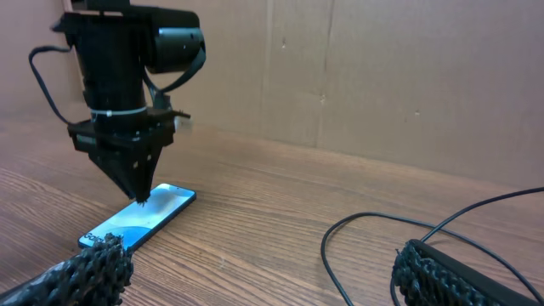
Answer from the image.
1. What lateral offset do the fingertips have to make up to be aligned with the phone at [138, 221]? Use cm.
Maybe 18.3 cm left.
2. How far is the phone at [138, 221] in front of your fingers, counting only the direction they point? Use cm.
23.3 cm along the approach axis.
